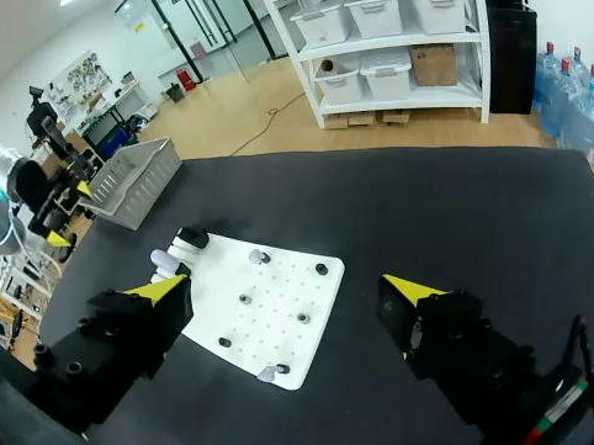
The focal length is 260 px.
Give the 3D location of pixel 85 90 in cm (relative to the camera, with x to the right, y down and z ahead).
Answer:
(-357.1, -205.5, 285.3)

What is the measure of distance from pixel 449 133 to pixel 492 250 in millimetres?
1399

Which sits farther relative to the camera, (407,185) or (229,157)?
(229,157)

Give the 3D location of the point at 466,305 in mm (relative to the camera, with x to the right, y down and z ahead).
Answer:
(53, 28, 68)

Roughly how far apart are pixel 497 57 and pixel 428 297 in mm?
1656

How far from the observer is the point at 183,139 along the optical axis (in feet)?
8.651

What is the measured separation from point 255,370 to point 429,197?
0.958ft

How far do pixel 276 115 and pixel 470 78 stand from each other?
1.629 metres

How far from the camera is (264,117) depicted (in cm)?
220.9

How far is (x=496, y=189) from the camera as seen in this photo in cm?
26.4

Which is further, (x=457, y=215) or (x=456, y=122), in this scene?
(x=456, y=122)

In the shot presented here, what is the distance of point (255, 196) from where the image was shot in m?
0.428

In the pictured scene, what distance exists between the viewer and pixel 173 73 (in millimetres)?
3873

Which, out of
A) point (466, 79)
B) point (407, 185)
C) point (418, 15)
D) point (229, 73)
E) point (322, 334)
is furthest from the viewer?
point (229, 73)

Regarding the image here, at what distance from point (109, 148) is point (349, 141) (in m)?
3.645

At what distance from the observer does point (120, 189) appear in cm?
69.3

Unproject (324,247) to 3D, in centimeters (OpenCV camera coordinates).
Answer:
(3.4, 3.1, 32.4)

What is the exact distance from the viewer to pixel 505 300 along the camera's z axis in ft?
0.642

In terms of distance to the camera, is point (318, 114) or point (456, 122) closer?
point (456, 122)

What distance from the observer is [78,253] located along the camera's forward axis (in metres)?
0.571

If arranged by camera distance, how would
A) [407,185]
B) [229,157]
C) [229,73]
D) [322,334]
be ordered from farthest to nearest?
1. [229,73]
2. [229,157]
3. [407,185]
4. [322,334]

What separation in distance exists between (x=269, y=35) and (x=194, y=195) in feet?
11.721

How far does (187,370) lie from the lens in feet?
0.927
